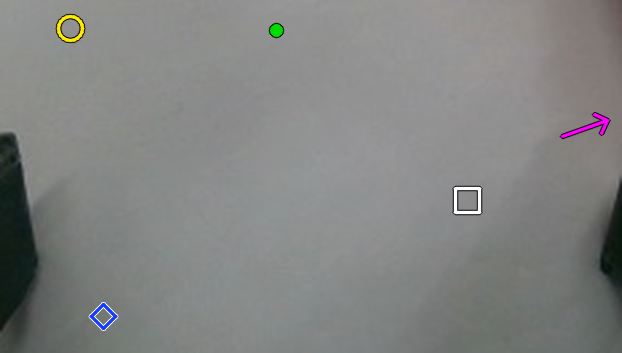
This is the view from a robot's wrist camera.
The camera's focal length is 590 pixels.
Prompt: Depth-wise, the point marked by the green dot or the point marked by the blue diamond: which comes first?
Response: point marked by the blue diamond

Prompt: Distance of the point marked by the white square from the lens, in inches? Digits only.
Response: 4.1

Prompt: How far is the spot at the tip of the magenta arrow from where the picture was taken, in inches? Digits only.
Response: 4.4

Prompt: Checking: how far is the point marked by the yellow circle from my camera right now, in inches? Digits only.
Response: 4.4

